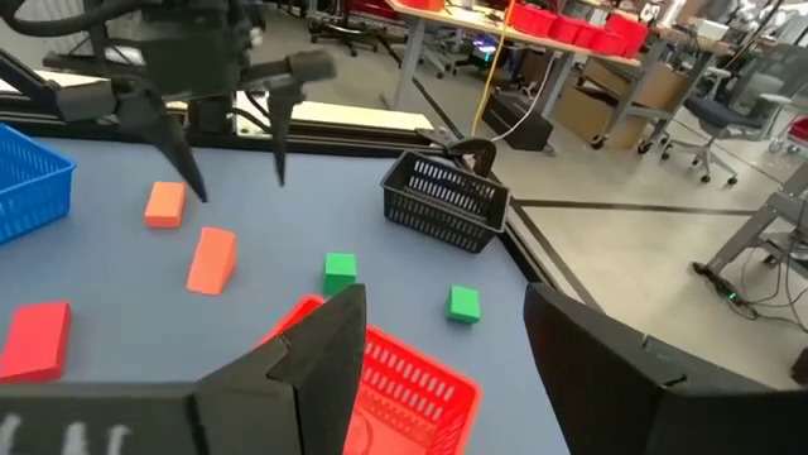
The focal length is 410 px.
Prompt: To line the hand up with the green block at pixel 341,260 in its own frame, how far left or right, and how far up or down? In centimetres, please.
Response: left: 7.3 cm; down: 11.3 cm

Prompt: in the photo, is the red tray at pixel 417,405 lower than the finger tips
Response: yep

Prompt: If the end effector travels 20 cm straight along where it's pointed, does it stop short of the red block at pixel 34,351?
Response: nope

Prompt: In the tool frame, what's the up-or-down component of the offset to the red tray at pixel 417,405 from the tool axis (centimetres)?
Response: down: 18.6 cm

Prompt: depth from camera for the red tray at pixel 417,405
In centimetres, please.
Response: 32.1 cm

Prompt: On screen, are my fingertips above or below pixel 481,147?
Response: below

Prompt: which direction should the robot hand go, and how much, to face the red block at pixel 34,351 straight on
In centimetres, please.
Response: left: 26.3 cm; down: 11.9 cm

